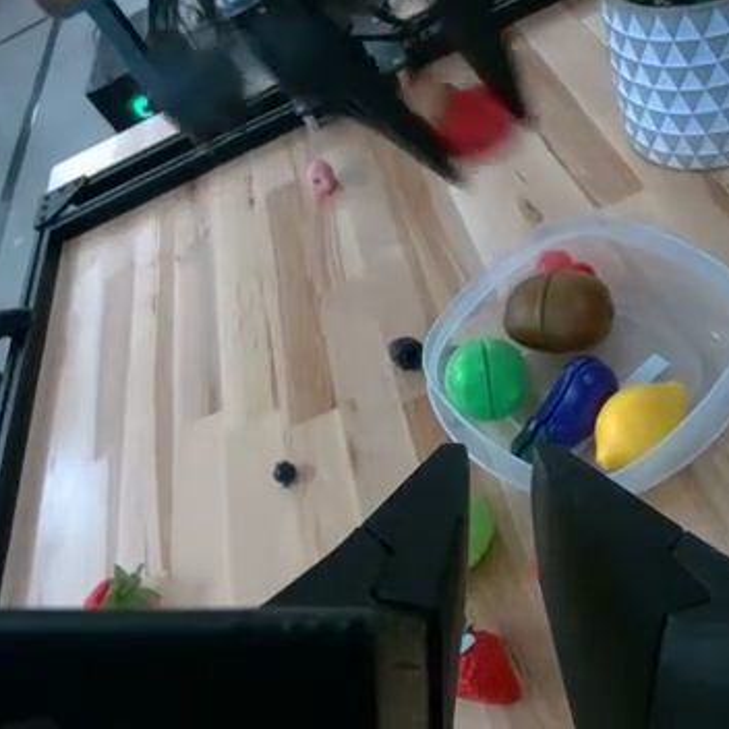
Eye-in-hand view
Sweeping your gaze up the frame from its lower edge, which would you notice first, the green ball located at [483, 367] or the strawberry located at [489, 680]?
Answer: The strawberry
Which side edge, right or left, would the green ball leave the frame through if it took the shortest horizontal path out?
Answer: Right
